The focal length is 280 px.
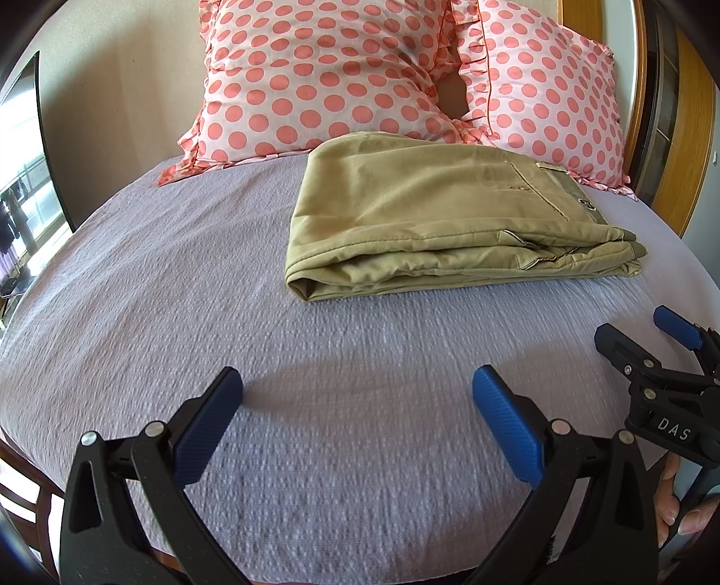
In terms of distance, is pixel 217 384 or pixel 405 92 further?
pixel 405 92

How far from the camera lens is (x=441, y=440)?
0.093 metres

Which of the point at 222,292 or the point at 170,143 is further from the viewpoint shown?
the point at 170,143

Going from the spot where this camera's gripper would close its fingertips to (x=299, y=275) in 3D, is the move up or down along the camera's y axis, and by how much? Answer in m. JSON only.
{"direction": "up", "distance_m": 0.044}

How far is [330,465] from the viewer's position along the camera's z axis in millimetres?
87

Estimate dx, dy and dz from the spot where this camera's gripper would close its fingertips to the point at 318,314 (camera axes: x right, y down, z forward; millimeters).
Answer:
(-20, -24, 9)

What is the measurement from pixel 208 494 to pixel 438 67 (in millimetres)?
611

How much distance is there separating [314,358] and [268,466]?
0.052 metres

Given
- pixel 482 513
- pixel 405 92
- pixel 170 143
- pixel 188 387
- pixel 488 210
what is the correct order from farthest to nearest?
pixel 170 143, pixel 405 92, pixel 488 210, pixel 188 387, pixel 482 513

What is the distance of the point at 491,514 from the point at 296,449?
0.079m

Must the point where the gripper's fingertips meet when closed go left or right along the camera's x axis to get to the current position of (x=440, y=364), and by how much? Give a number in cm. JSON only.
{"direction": "right", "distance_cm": 3.7}

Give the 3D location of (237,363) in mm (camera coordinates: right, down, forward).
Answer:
(-56, 32, 117)

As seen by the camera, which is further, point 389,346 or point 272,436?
point 389,346

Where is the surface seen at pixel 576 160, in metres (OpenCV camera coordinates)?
(0.385, -0.236, 0.334)

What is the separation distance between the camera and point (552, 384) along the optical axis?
0.345 feet

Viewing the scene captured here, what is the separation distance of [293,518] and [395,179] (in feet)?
0.764

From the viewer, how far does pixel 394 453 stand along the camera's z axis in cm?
9.0

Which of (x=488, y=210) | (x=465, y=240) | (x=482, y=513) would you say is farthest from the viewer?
(x=488, y=210)

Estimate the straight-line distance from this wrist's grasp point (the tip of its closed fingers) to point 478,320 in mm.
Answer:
67

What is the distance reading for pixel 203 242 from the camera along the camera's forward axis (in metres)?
0.188

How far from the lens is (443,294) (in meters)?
0.151

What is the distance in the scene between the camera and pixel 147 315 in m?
0.133

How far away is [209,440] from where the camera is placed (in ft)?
0.236

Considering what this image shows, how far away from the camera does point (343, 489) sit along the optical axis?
0.080 metres

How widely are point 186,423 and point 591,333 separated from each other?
0.206 m

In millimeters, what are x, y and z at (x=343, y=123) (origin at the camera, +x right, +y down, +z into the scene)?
(-22, -232, 328)

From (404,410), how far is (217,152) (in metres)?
0.397
